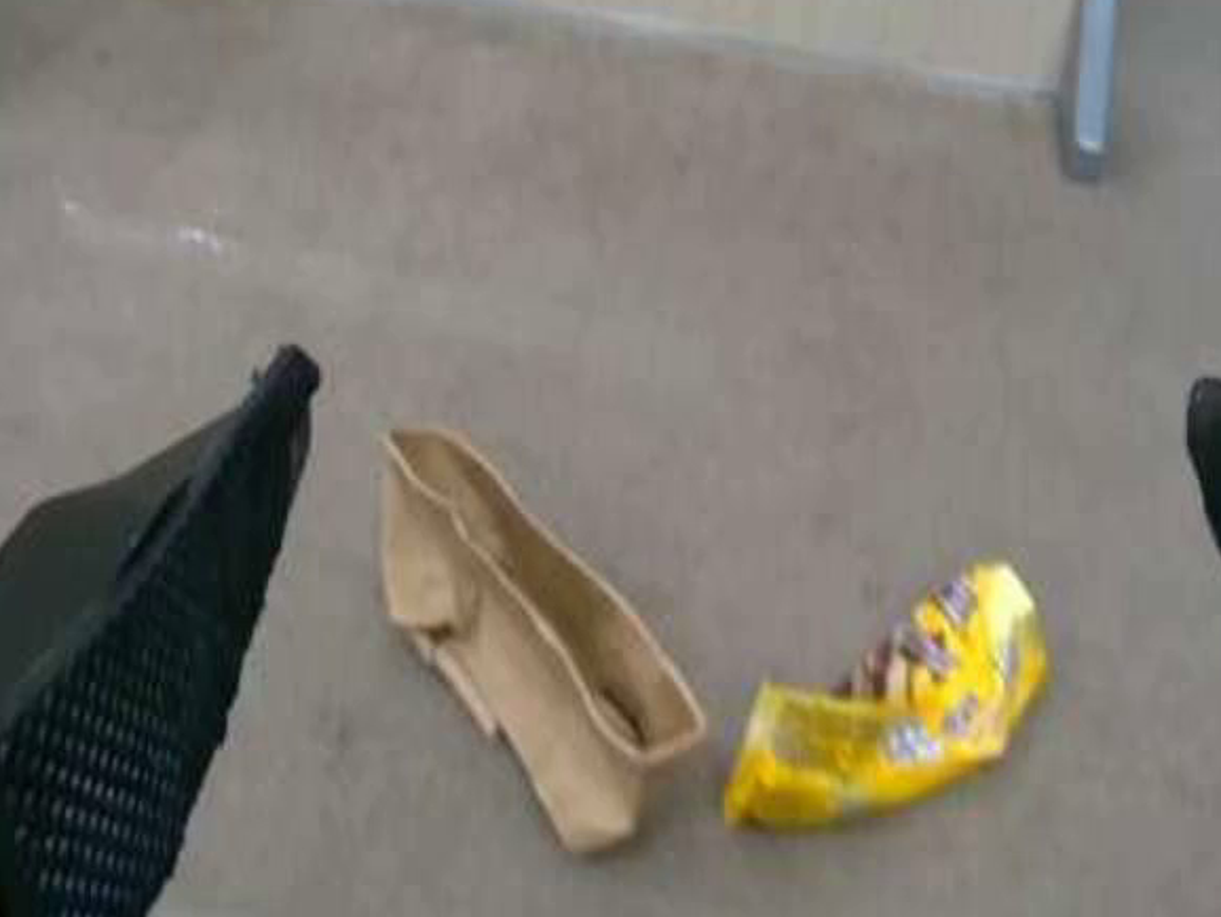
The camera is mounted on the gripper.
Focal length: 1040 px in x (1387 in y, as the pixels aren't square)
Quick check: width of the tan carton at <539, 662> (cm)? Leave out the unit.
9.3

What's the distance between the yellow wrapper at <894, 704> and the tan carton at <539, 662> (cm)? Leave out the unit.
17.4

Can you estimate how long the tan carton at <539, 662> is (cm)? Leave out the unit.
20.3

